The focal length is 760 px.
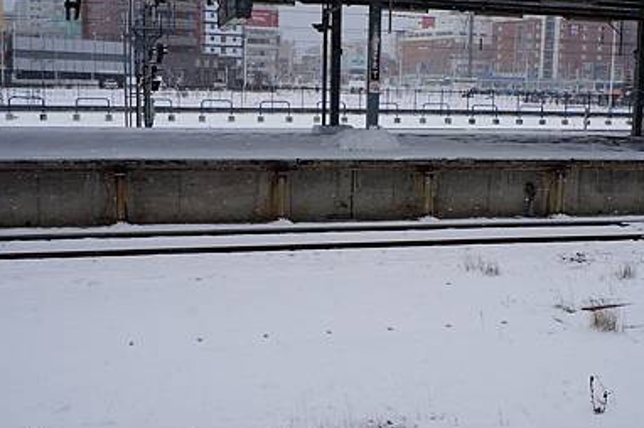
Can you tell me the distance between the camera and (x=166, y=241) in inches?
431

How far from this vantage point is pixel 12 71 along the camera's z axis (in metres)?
76.6

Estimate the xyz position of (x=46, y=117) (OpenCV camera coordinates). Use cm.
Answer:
(-1159, -412, 3276)

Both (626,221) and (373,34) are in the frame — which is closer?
(626,221)

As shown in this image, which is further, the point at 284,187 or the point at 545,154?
the point at 545,154

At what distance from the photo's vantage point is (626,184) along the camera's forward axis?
541 inches

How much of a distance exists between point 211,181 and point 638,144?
1389 cm

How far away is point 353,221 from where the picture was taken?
12818 mm

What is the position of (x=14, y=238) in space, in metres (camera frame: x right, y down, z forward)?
(-4.26, 0.33, 10.89)

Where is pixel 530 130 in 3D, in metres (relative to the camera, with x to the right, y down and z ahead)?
(7.78, -3.12, 27.62)

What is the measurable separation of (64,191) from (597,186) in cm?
920

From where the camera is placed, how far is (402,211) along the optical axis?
12979mm

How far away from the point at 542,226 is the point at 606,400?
23.6 ft

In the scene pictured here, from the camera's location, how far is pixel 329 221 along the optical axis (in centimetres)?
1274

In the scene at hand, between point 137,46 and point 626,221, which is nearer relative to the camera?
point 626,221

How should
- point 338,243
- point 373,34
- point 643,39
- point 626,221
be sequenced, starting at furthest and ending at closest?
1. point 643,39
2. point 373,34
3. point 626,221
4. point 338,243

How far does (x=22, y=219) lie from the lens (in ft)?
39.1

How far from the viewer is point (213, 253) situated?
1029 centimetres

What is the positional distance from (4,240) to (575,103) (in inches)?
2364

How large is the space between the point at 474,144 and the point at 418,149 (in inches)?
129

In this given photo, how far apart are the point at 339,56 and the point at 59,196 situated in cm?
1049

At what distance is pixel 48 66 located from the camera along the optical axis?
81110mm

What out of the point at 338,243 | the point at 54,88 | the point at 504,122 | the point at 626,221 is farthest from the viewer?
the point at 54,88
